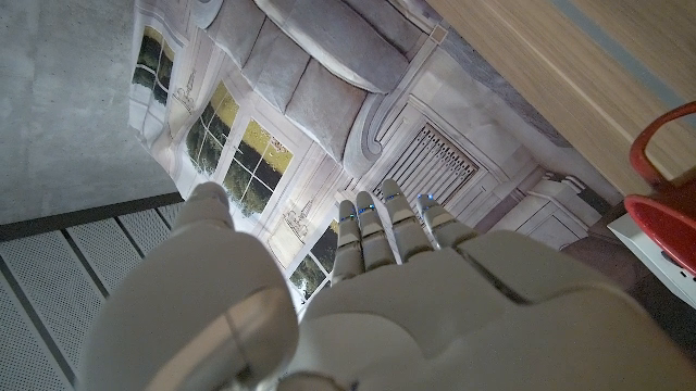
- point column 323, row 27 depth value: 53.5 centimeters
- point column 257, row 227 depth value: 74.8 centimeters
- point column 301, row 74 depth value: 57.4 centimeters
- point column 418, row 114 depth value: 50.4 centimeters
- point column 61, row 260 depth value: 108.5 centimeters
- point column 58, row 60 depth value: 76.3 centimeters
